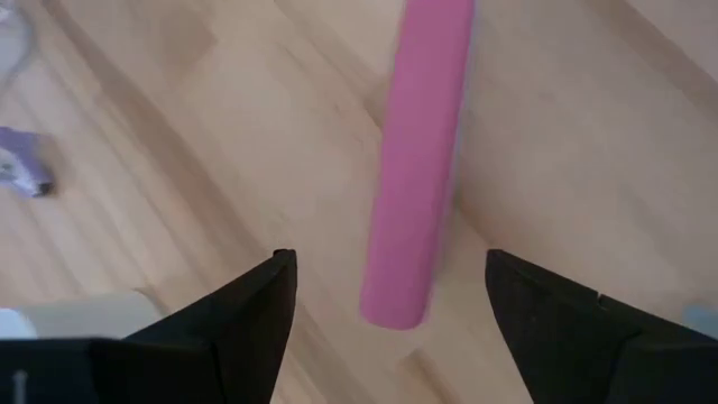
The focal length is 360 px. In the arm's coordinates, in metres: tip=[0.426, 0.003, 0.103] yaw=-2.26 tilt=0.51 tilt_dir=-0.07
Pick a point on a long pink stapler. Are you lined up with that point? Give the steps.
Long pink stapler: at (412, 201)
Where the gripper would land: (416, 258)
Offset right in the picture: about -0.001 m
Offset up in the picture: about 0.022 m
Picture right, in the arm's axes = (cos(yaw), sin(yaw)) = (cos(-2.26), sin(-2.26)) = (-0.636, -0.772)
Picture up, in the arm's axes = (-sin(yaw), cos(yaw)) = (0.772, -0.636)
Move = offset right * picture right + offset up * picture up = -0.001 * (-0.636, -0.772) + 0.022 * (0.772, -0.636) = (0.018, -0.013) m
Target = tip + move = (0.426, 0.003) + (0.018, -0.013) = (0.444, -0.010) m
Distance to move = sqrt(0.018^2 + (-0.013)^2) = 0.022 m
Lined up (within 0.02 m)? 0.022 >= 0.02, so no
